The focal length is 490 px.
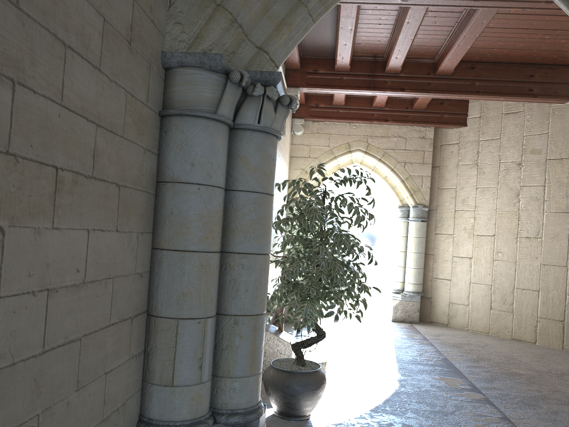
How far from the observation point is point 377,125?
741 cm

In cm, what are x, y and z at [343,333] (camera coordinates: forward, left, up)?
(613, -73, -120)

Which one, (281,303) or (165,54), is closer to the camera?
(165,54)

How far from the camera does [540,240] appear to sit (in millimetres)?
6308

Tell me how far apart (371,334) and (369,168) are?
8.84 ft

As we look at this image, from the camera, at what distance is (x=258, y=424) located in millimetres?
1870

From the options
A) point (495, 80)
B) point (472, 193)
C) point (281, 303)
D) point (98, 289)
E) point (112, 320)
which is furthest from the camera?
point (472, 193)

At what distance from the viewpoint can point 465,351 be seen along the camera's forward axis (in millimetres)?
5556

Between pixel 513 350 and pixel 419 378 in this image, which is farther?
pixel 513 350

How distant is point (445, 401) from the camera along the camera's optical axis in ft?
12.0

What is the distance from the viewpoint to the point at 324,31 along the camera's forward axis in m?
5.16

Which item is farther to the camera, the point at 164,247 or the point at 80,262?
the point at 164,247

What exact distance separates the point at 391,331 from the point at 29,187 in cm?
602

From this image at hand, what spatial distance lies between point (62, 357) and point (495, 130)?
6.87 metres

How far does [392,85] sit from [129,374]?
508 centimetres

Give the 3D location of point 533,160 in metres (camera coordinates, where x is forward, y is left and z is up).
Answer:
(6.43, -3.26, 0.99)

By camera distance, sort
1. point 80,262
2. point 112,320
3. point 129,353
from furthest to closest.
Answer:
point 129,353 > point 112,320 > point 80,262

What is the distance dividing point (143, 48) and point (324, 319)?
5953mm

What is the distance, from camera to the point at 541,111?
640cm

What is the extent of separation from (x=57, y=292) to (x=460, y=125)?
702cm

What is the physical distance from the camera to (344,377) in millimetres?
4122

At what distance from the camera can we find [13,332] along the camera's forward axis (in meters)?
0.98

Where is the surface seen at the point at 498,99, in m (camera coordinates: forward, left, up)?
(5.81, -2.52, 1.61)
